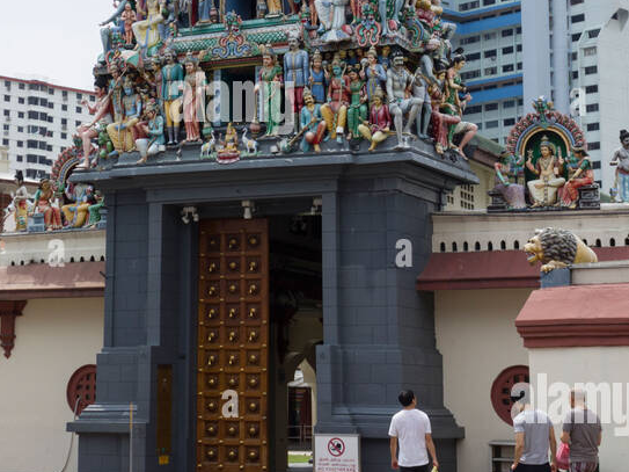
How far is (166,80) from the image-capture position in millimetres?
26682

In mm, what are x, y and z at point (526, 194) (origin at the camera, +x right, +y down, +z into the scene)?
(4234, -847, 27030)

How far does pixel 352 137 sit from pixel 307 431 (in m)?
27.5

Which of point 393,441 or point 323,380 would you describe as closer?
point 393,441

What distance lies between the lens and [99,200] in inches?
1158

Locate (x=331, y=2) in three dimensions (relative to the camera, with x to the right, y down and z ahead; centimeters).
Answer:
(34, -451, 2573)

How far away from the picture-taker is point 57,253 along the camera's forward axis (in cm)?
2904

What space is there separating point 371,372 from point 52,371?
7.85 meters

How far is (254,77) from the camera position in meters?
26.8

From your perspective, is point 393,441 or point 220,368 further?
point 220,368

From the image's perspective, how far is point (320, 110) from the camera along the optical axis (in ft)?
82.3

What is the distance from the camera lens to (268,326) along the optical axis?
2598 cm

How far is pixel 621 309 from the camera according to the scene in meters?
18.5

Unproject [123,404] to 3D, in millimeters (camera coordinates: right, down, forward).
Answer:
(-3663, 3213, 25601)

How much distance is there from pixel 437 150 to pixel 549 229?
429 centimetres

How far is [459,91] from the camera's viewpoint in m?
28.2

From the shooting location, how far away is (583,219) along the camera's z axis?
25.1 m

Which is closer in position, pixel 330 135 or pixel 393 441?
pixel 393 441

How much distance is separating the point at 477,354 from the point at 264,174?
5.25 metres

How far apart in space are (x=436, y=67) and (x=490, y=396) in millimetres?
6745

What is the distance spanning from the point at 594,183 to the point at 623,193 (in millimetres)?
2013
